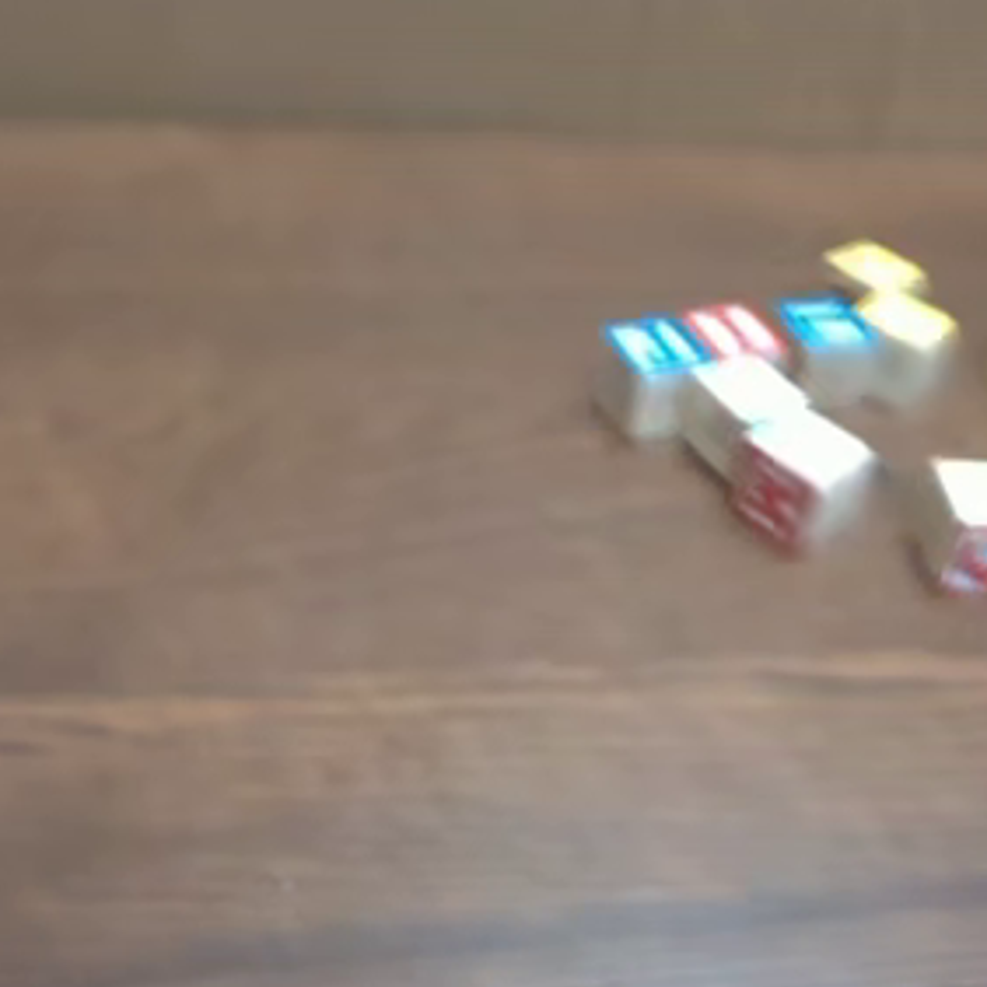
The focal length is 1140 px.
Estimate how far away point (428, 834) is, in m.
0.277
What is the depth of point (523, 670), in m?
0.321
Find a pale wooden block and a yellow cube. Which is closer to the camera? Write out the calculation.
Pale wooden block: pixel (803, 474), depth ≈ 35.6 cm
Yellow cube: pixel (873, 267), depth ≈ 47.1 cm
Compare the depths: 35.6 < 47.1
Closer to the camera: pale wooden block
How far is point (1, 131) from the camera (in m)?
0.564
